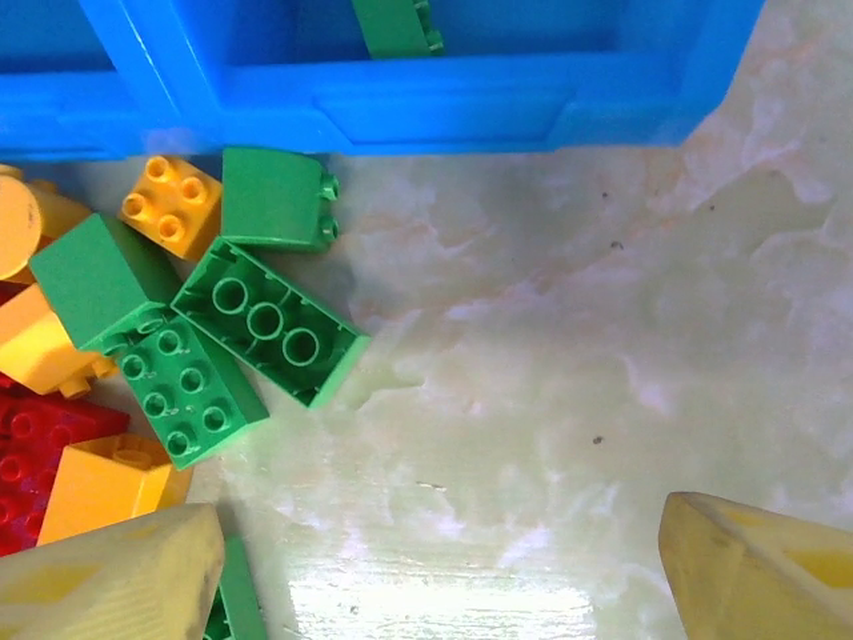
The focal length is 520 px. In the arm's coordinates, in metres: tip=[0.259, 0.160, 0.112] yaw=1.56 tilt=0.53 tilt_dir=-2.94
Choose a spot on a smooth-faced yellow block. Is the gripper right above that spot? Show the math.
Smooth-faced yellow block: at (40, 356)
Spot straight below the gripper: (472, 441)
Offset right in the image ≈ -0.151 m
Offset up in the image ≈ 0.035 m
Image right, in the arm's axes = (cos(yaw), sin(yaw)) = (cos(1.56), sin(1.56)) = (0.011, 1.000)
Image up, in the arm's axes = (-sin(yaw), cos(yaw)) = (-1.000, 0.011)
Move = offset right × image right + offset up × image up = -0.151 × (0.011, 1.000) + 0.035 × (-1.000, 0.011) = (-0.037, -0.151) m
New position = tip + move = (0.259, 0.160) + (-0.037, -0.151) = (0.222, 0.009) m
Distance to move = √((-0.037)² + (-0.151)²) = 0.155 m
Lined up (within 0.02 m)? 0.155 ≥ 0.02, so no
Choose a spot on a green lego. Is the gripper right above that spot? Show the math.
Green lego: at (244, 306)
Spot straight below the gripper: (472, 441)
Offset right in the image ≈ -0.078 m
Offset up in the image ≈ 0.051 m
Image right, in the arm's axes = (cos(yaw), sin(yaw)) = (cos(1.56), sin(1.56)) = (0.011, 1.000)
Image up, in the arm's axes = (-sin(yaw), cos(yaw)) = (-1.000, 0.011)
Move = offset right × image right + offset up × image up = -0.078 × (0.011, 1.000) + 0.051 × (-1.000, 0.011) = (-0.052, -0.077) m
New position = tip + move = (0.259, 0.160) + (-0.052, -0.077) = (0.207, 0.083) m
Distance to move = √((-0.052)² + (-0.077)²) = 0.093 m
Lined up (within 0.02 m)? 0.093 ≥ 0.02, so no
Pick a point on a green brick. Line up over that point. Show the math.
Green brick: at (108, 280)
Spot straight below the gripper: (472, 441)
Offset right in the image ≈ -0.122 m
Offset up in the image ≈ 0.061 m
Image right, in the arm's axes = (cos(yaw), sin(yaw)) = (cos(1.56), sin(1.56)) = (0.011, 1.000)
Image up, in the arm's axes = (-sin(yaw), cos(yaw)) = (-1.000, 0.011)
Move = offset right × image right + offset up × image up = -0.122 × (0.011, 1.000) + 0.061 × (-1.000, 0.011) = (-0.062, -0.121) m
New position = tip + move = (0.259, 0.160) + (-0.062, -0.121) = (0.197, 0.039) m
Distance to move = √((-0.062)² + (-0.121)²) = 0.136 m
Already lined up (within 0.02 m)? 0.136 ≥ 0.02, so no
